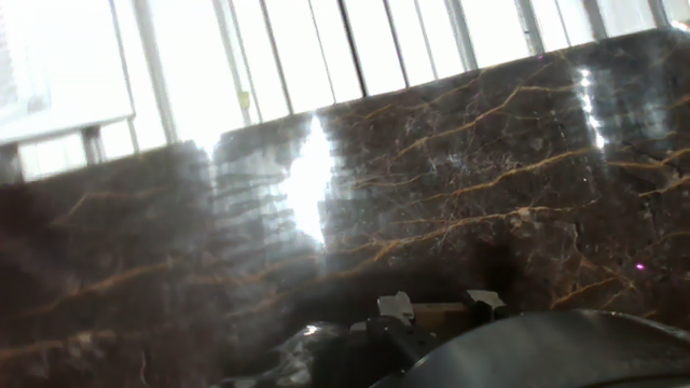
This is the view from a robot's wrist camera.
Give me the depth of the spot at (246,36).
29.0 centimetres.

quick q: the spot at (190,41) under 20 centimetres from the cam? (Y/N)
N.

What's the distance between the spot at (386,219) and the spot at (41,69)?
21.0 centimetres.

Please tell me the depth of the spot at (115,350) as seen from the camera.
26.3 centimetres.

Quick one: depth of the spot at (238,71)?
28.7 centimetres.

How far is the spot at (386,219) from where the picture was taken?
28.5 centimetres.

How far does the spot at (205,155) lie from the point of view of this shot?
27.8 centimetres.

